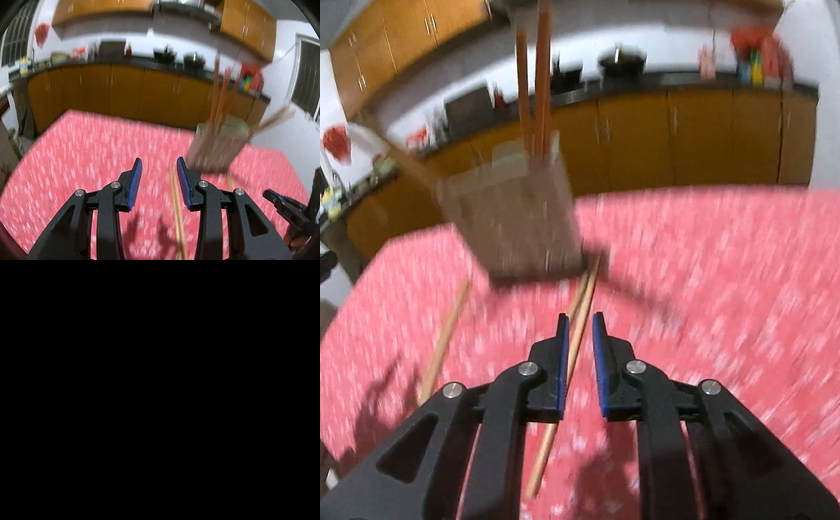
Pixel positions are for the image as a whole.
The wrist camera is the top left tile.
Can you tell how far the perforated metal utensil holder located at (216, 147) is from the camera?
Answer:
0.25m
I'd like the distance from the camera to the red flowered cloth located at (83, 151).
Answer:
0.29m
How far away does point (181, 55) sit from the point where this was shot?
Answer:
1.58m
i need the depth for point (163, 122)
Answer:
1.57m
